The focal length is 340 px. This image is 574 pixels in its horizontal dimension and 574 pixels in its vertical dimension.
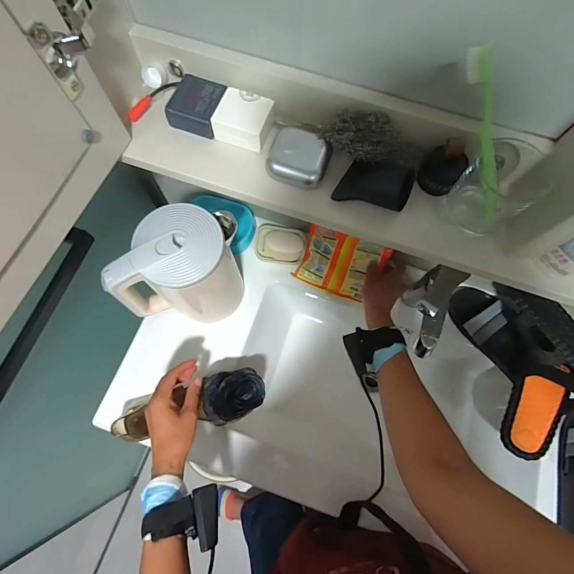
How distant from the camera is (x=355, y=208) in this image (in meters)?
0.40

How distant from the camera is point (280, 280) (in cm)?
73.0

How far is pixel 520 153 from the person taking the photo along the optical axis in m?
0.37

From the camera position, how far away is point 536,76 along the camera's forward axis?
33.1 centimetres

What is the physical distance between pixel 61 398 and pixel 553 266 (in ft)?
2.56

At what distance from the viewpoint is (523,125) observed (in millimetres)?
366

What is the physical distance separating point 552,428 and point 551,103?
1.848ft

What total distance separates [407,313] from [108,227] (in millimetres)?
644

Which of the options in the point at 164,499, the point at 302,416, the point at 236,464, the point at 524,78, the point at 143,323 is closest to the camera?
the point at 524,78

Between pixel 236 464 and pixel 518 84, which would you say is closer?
pixel 518 84

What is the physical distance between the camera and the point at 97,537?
1342mm

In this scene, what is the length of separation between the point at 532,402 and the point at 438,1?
2.125ft

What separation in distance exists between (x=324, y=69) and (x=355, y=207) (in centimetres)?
19.0

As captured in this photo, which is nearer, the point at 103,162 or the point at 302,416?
the point at 103,162

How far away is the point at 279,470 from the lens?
0.60 metres

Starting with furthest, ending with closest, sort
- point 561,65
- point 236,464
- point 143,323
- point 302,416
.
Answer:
point 302,416 > point 143,323 > point 236,464 > point 561,65

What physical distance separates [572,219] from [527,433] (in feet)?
1.52

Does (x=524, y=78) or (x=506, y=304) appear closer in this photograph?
(x=524, y=78)

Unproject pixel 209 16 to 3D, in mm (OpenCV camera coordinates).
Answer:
(-95, -330, 410)

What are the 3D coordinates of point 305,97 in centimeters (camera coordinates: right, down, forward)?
(2.3, -22.7, 40.3)

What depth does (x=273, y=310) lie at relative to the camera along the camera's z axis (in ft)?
2.42

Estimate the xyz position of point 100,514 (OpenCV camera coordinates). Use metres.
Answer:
(-0.760, 0.927, 1.369)

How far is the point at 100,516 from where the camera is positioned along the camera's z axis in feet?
4.49
